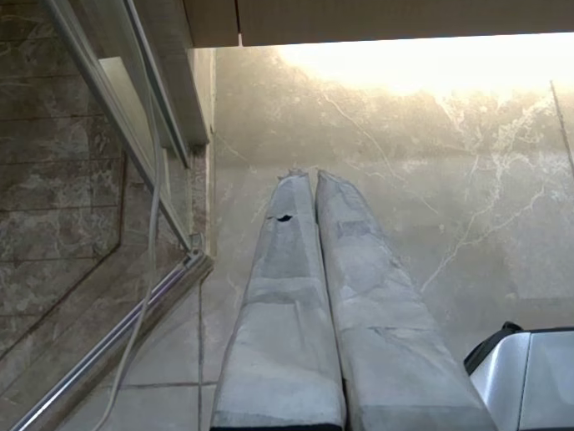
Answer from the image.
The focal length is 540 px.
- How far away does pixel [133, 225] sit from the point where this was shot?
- Approximately 805 millimetres.
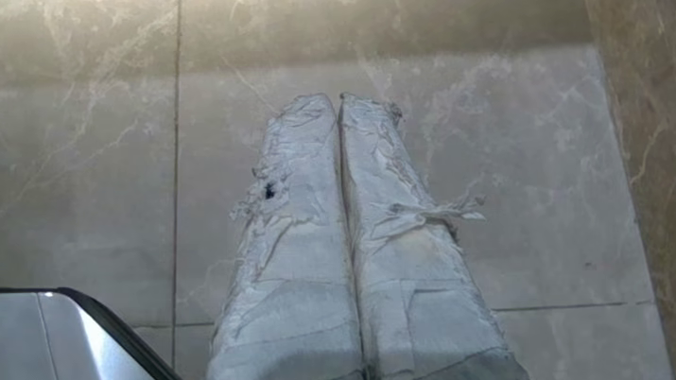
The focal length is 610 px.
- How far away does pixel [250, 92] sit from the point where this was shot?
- Approximately 811 millimetres.
